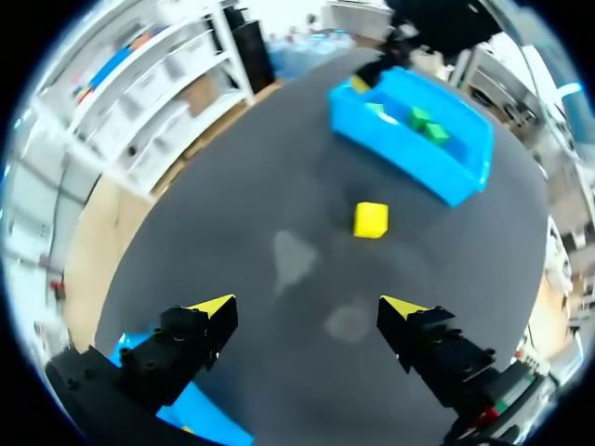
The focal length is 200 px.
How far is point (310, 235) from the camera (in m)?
0.234
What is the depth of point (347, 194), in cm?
24.6
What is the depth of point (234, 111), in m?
1.356
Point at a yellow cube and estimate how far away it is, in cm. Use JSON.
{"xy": [370, 219], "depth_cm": 20.1}
